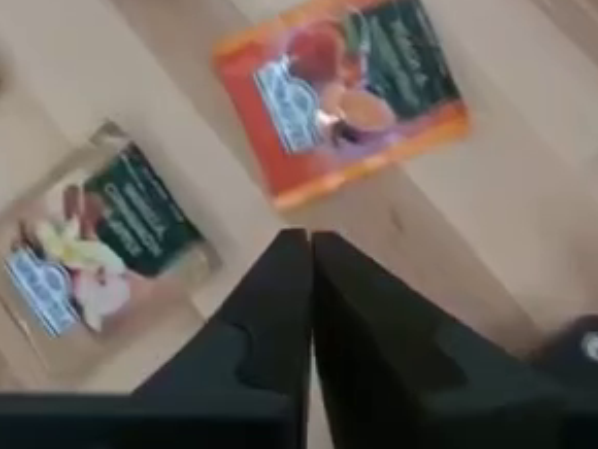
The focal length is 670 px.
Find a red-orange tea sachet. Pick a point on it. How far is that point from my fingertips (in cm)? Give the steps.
Where the fingertips would meet: pixel (308, 252), depth ~ 10.9 cm
Red-orange tea sachet: pixel (339, 83), depth ~ 23.9 cm
Ahead = object depth - fingertip depth = 23.9 - 10.9 = 13.0 cm
Right of the fingertips ~ 2.3 cm
Down from the fingertips ~ -3.8 cm
Straight-line distance = sqrt(ahead**2 + right**2 + down**2) = sqrt(13.0**2 + 2.3**2 + (-3.8)**2) = 13.7 cm
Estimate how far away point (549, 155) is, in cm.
23.2
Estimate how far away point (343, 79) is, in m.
0.239
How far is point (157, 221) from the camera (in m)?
0.240
